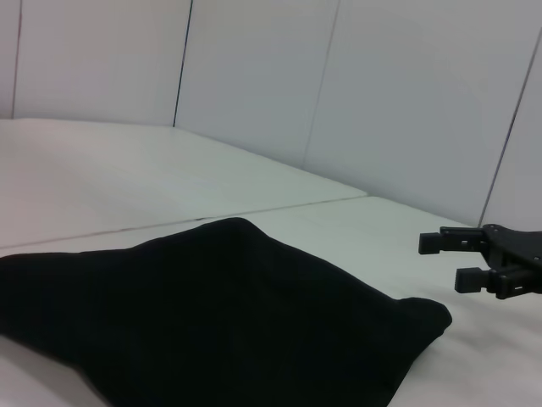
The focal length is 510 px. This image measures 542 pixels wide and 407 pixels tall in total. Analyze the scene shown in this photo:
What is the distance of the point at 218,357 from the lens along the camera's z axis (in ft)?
1.091

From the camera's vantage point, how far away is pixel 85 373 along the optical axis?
0.296 m

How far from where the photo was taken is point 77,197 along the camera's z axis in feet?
1.977

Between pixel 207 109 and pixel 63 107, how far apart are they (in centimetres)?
30.1

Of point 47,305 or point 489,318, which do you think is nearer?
point 47,305

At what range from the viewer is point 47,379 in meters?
0.288

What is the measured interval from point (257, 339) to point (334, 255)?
0.781ft

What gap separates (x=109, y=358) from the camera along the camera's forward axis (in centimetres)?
31.1

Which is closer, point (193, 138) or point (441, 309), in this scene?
point (441, 309)

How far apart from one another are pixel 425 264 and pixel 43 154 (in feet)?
1.812

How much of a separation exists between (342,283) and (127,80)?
0.809 metres

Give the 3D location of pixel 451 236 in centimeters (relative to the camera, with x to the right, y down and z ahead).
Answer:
(16.8, 2.8, 46.8)

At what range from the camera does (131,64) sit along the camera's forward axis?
1096 mm

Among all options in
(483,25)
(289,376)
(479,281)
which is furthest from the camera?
(483,25)

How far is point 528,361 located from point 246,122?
79.1 centimetres

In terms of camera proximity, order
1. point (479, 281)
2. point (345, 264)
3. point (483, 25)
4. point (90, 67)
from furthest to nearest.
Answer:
point (90, 67) → point (483, 25) → point (345, 264) → point (479, 281)

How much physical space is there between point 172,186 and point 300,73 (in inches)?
16.47

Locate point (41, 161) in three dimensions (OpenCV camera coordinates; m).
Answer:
(-0.310, -0.062, 0.724)

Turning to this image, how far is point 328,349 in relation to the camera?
0.367 meters

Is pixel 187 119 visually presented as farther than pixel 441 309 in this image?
Yes

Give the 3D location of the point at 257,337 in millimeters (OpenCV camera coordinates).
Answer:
(-6, 93, 365)

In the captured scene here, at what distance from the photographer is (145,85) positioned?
3.717ft

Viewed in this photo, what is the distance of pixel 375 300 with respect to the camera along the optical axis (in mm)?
447
